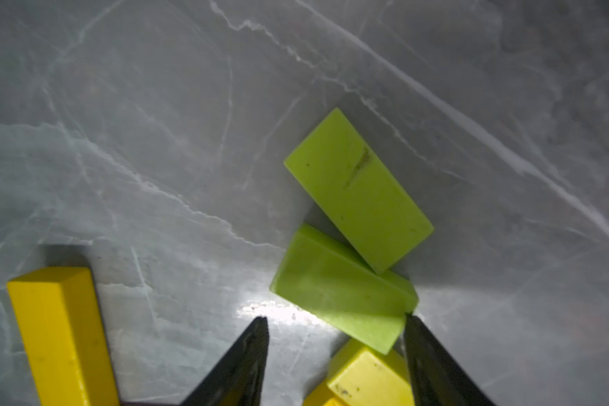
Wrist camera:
How far is the short yellow block seen at column 322, row 392 from where the picture was taken (m)? Tell me briefly.
Answer:
About 0.120 meters from the camera.
does the gripper's pointing line pass within 0.03 meters of the lime-green block seen at column 333, row 163
Answer:
No
In the image from the wrist camera, what shift lines the gripper up on the short yellow block seen at column 322, row 392 (m)? Answer in a sentence.
Answer:
Slide 0.002 meters to the left and 0.050 meters down.
Distance from the jaw tips to the lime-green block seen at column 333, row 163 along the approach axis (m)? Tell me briefly.
Answer:
Around 0.026 meters forward.
